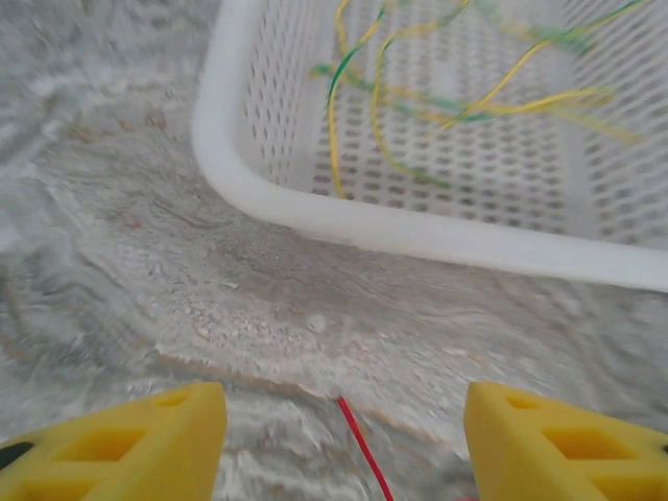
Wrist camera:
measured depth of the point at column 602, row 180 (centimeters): 26.7
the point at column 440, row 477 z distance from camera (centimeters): 21.0
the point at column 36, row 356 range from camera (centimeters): 20.3
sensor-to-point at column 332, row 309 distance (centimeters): 23.4
